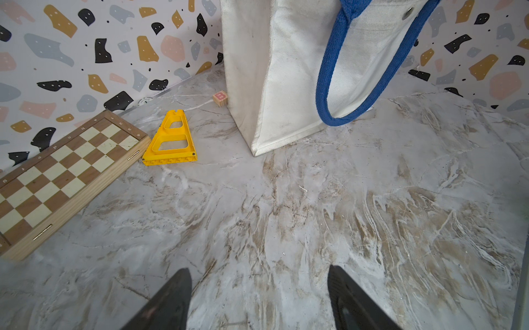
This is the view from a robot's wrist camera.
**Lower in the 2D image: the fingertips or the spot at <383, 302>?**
The spot at <383, 302>.

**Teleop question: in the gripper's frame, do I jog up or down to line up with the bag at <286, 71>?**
Up.

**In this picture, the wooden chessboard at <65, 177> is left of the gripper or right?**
Left.

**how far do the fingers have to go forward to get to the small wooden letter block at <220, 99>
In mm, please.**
390 mm.

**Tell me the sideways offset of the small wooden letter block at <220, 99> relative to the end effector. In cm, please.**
Left 9.3 cm.

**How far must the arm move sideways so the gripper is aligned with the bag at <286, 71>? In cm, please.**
Right 3.4 cm.

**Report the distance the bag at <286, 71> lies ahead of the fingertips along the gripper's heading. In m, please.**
0.223 m.

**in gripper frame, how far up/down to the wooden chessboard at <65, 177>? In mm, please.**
Down 53 mm.

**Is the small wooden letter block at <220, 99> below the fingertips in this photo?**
No.

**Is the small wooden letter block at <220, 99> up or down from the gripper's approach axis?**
Up.

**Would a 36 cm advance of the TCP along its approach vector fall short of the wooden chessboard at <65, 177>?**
No.

